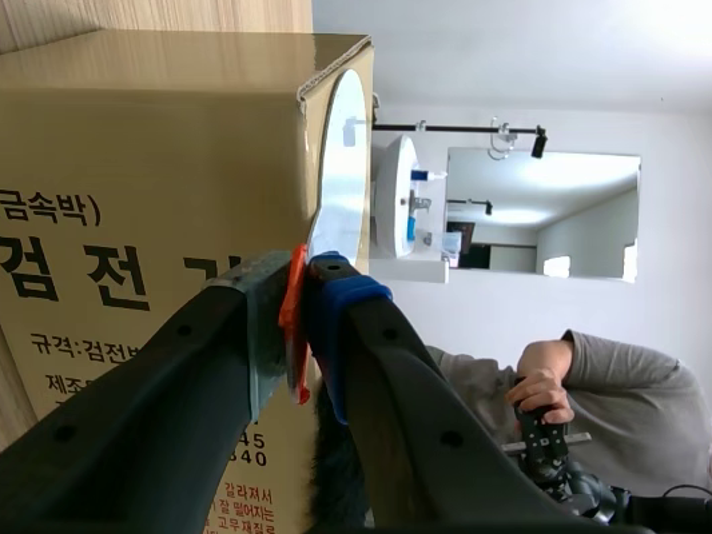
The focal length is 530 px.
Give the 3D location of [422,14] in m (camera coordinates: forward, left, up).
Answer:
(1.672, -0.217, 0.823)

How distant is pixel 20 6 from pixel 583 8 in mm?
1763

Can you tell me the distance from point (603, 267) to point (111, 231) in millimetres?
2567

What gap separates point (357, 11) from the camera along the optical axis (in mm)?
1694

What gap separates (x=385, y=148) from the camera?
90.45 inches

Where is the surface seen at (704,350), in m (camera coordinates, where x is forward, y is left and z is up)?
(2.188, -1.464, -0.351)

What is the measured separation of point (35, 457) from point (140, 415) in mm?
12

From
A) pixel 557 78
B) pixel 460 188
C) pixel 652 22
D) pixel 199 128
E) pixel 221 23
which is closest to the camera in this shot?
pixel 199 128

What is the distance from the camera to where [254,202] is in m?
0.118

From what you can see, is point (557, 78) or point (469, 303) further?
point (469, 303)

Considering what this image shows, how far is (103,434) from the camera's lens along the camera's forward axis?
0.060 m

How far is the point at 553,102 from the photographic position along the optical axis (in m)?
2.237

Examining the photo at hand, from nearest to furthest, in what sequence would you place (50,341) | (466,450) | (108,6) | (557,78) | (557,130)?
(466,450), (50,341), (108,6), (557,78), (557,130)

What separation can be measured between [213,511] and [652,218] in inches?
97.03

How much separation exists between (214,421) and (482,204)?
2.636 m

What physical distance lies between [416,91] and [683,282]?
1.403 m

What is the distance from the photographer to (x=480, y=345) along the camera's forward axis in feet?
7.803

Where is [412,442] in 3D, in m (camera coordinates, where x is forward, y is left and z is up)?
(0.063, -0.007, -0.021)

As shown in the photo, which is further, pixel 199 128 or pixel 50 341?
pixel 50 341

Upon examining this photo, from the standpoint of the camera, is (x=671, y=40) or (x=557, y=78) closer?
(x=671, y=40)

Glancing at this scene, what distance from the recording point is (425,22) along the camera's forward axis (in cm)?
171.5

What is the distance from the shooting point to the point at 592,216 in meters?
2.484

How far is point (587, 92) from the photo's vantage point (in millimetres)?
2119
